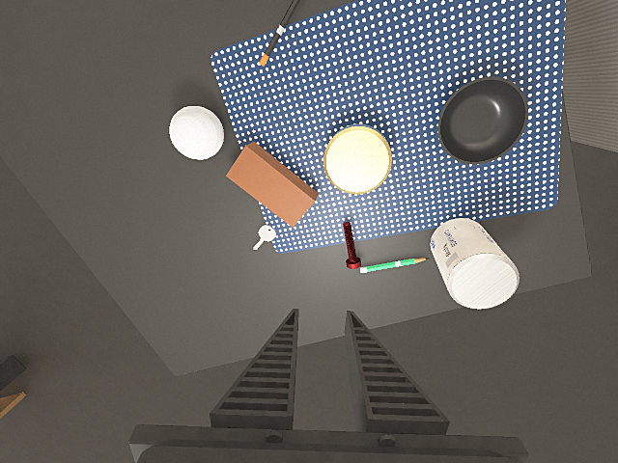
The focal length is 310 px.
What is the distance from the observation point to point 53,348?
1939mm

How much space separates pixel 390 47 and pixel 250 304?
0.441 meters

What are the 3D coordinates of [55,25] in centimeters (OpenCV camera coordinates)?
(-33.4, -27.1, 40.9)

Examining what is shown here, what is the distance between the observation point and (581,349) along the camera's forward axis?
1.349 meters

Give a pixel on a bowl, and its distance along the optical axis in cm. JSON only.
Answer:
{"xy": [483, 120], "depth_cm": 37.2}

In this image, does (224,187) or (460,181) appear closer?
(460,181)

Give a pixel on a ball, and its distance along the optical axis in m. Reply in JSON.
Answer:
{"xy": [196, 132], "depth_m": 0.374}

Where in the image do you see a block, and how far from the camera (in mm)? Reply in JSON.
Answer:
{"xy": [272, 183], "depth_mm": 416}

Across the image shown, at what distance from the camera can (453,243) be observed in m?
0.378

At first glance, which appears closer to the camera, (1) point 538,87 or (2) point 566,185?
(1) point 538,87

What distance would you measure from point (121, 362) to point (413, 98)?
2.192m

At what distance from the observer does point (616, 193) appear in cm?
107.3

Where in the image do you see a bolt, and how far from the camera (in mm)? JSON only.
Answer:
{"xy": [351, 248], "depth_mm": 458}

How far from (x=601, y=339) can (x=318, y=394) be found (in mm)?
1336

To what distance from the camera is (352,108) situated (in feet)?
1.290

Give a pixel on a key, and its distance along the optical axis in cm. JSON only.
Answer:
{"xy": [266, 234], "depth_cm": 48.5}

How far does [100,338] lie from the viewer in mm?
1825

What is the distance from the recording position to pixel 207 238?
1.675 ft

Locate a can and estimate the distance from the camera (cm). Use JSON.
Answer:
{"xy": [357, 159], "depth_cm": 38.4}

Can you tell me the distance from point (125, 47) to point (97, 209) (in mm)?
261

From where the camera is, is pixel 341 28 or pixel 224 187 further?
pixel 224 187

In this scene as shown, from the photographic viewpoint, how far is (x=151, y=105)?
43.3 centimetres

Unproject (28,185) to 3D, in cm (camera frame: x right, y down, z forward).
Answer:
(-47.2, -7.7, 52.3)
